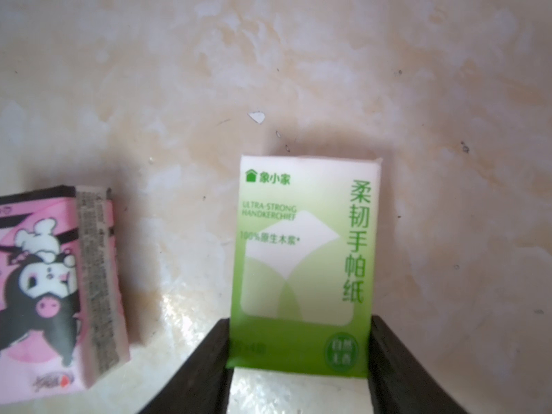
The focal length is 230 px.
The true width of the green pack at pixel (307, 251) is 49 millimeters.
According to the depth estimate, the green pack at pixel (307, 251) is 81 millimeters from the camera.
